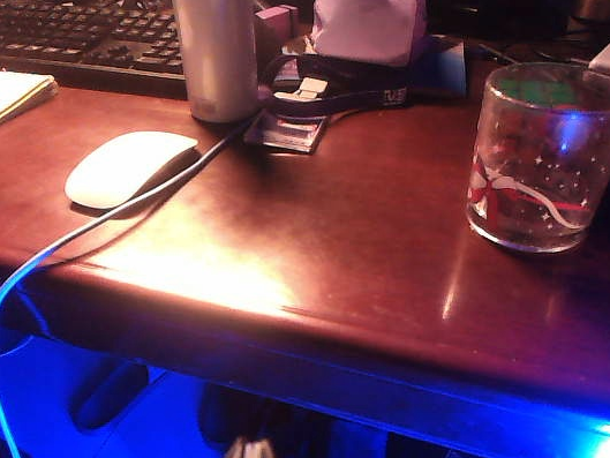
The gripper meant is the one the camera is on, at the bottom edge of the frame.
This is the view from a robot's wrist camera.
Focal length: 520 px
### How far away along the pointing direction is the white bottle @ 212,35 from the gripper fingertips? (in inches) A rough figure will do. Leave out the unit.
15

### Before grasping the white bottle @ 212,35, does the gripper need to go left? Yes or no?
Yes

